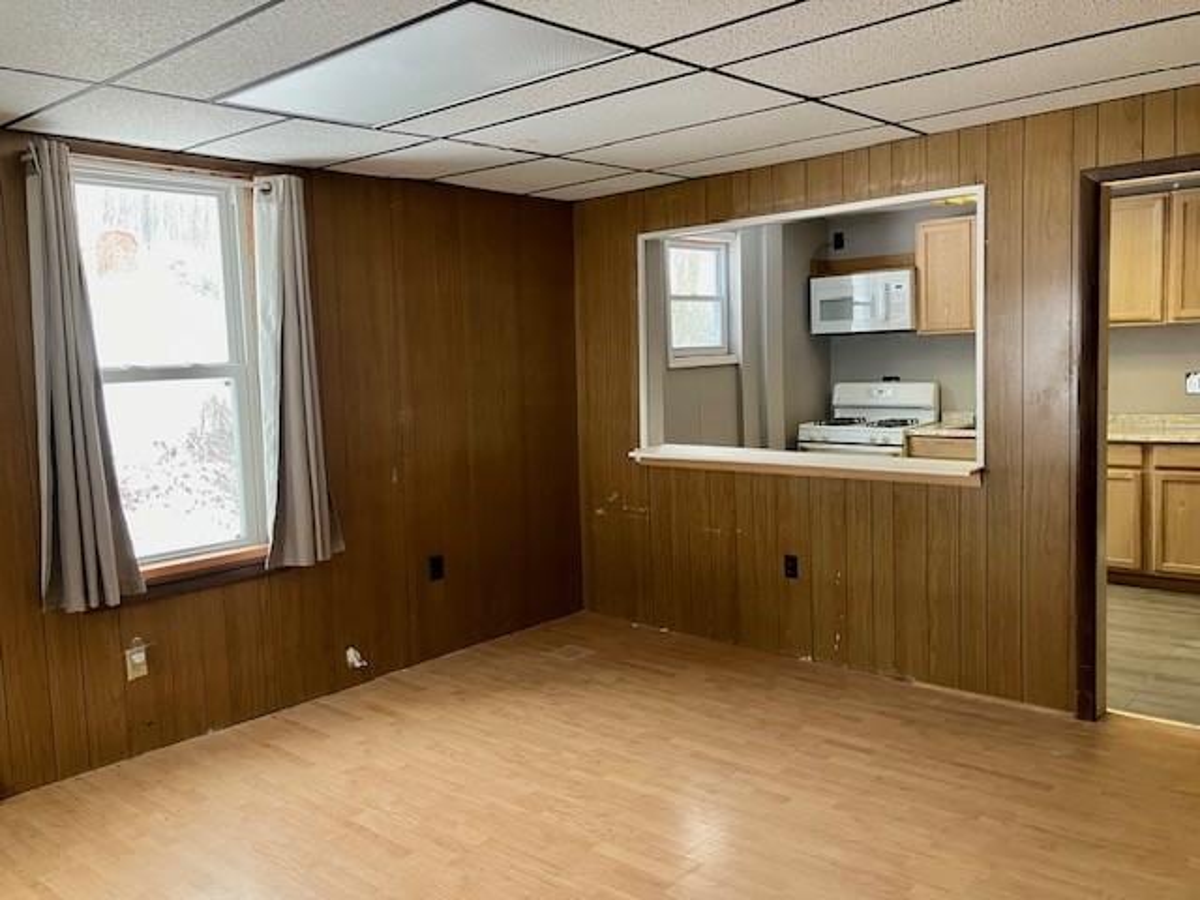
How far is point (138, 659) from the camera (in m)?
3.705
